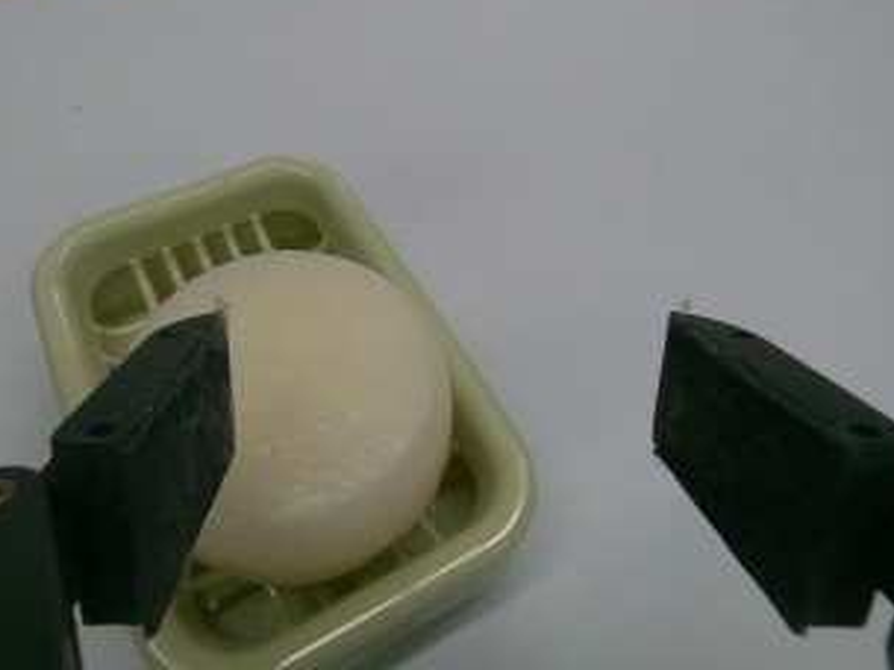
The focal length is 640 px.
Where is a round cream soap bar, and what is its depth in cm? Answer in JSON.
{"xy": [319, 406], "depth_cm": 12.9}
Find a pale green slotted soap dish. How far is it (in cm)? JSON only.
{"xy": [495, 448], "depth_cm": 13.6}
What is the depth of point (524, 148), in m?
0.229
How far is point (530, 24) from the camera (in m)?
0.269
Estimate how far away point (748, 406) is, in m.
0.078
